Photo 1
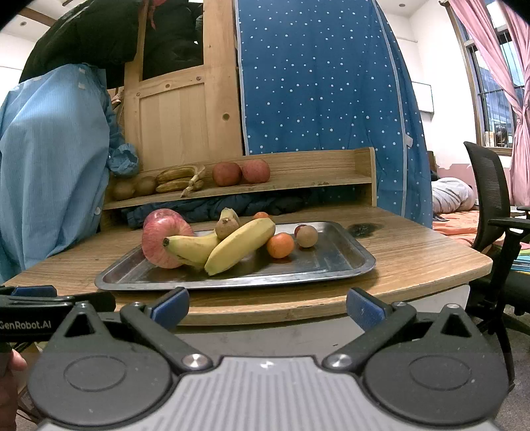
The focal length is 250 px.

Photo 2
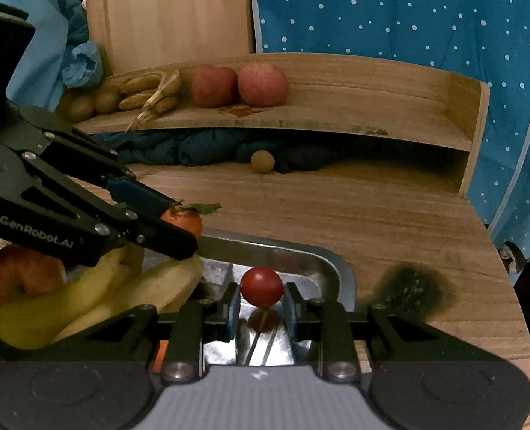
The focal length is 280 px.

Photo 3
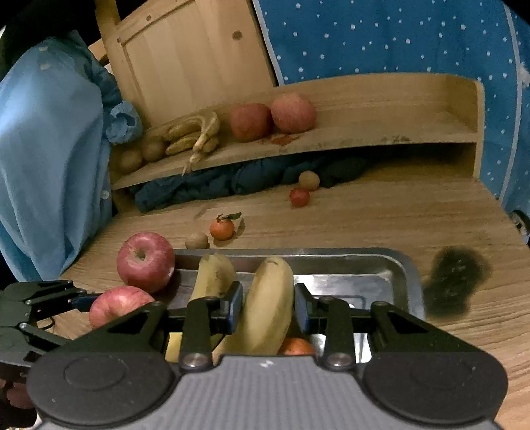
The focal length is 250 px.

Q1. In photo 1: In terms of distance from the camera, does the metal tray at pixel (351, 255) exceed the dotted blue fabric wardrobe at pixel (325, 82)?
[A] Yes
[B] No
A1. [B] No

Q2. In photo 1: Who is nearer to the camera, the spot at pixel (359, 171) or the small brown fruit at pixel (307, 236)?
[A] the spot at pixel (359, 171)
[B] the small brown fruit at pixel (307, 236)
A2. [B] the small brown fruit at pixel (307, 236)

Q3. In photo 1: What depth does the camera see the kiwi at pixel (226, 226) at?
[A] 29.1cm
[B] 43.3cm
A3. [A] 29.1cm

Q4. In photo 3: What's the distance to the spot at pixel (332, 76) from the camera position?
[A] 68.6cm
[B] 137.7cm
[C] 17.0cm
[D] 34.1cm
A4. [D] 34.1cm

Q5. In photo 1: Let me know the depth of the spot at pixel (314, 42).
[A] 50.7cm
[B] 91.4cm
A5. [A] 50.7cm

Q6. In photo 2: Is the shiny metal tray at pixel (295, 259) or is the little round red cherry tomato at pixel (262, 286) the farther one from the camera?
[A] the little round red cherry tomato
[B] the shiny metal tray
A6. [B] the shiny metal tray

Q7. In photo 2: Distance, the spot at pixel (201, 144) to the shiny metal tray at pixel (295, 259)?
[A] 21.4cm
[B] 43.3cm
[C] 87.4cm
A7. [A] 21.4cm

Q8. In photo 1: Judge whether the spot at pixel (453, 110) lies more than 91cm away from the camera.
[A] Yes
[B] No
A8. [A] Yes

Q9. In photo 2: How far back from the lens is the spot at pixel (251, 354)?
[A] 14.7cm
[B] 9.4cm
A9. [A] 14.7cm

